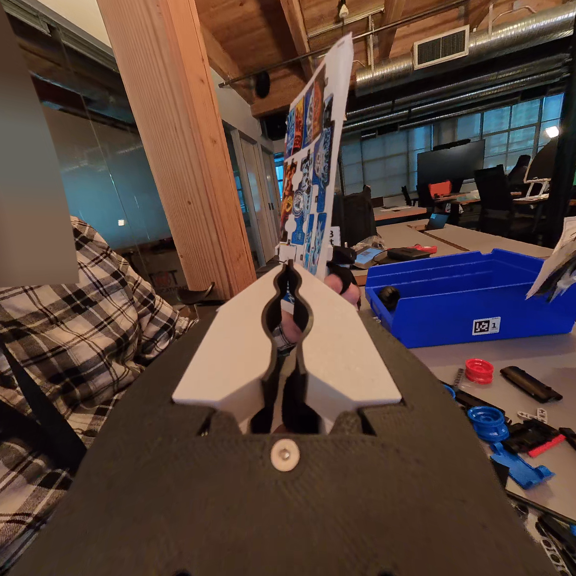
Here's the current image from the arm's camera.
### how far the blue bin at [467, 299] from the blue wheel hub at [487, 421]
18.1 centimetres

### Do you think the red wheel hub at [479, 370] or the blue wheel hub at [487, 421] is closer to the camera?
The blue wheel hub

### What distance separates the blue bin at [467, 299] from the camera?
37.4 centimetres

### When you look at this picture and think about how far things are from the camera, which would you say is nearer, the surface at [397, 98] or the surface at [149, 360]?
The surface at [149, 360]

